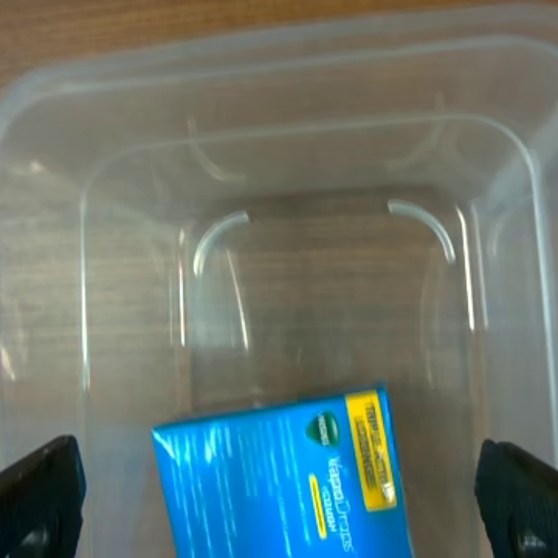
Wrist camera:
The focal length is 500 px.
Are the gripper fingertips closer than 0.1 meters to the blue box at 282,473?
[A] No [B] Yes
[B]
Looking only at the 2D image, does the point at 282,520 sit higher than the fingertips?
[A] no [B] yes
[A]
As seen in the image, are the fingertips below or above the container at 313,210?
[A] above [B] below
[B]
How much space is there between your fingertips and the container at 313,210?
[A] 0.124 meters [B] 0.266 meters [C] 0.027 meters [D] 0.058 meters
[A]
